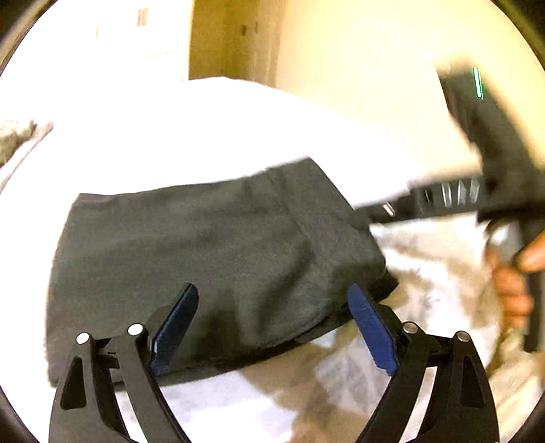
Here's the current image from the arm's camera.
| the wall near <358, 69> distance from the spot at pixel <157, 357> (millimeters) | 2096 |
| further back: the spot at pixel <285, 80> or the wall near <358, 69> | spot at pixel <285, 80> |
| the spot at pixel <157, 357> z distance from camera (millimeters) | 60 |
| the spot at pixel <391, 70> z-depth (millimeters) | 1102 |
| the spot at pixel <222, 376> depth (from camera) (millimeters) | 131 |
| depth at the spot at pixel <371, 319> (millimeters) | 86 |
